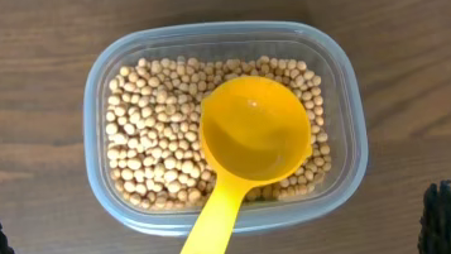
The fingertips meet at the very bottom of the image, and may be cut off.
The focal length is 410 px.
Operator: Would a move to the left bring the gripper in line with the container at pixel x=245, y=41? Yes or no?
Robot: no
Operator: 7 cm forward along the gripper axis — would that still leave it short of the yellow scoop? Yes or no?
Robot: yes
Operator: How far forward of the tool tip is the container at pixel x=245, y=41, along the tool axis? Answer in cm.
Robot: 17.7 cm
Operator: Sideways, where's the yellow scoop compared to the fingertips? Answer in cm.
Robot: right by 3.1 cm
